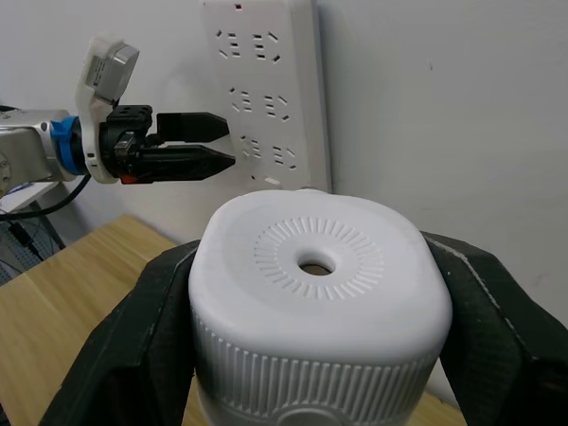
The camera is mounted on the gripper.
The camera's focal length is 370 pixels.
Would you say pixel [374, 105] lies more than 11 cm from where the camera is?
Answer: Yes.
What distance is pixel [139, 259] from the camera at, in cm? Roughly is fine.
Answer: I'd estimate 59 cm.
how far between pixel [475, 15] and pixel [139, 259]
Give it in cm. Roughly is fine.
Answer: About 55 cm, straight-line.
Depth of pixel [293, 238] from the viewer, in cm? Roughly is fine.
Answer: Its depth is about 9 cm.
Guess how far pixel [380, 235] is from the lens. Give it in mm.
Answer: 91 mm.
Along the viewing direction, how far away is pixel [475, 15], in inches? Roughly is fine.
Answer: It's 7 in away.
